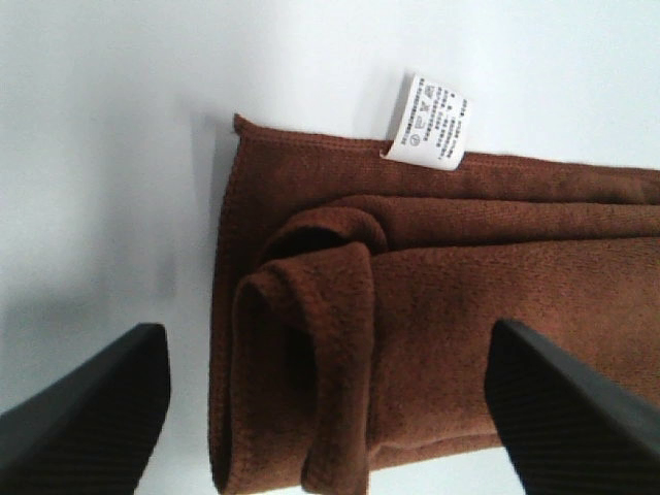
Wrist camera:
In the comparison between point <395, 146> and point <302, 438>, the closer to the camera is point <302, 438>.
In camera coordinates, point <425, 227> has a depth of 17.5 cm.
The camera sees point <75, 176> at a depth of 14.5 cm.
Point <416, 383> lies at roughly 14.0 cm from the camera.
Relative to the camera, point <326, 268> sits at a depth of 12.5 cm.
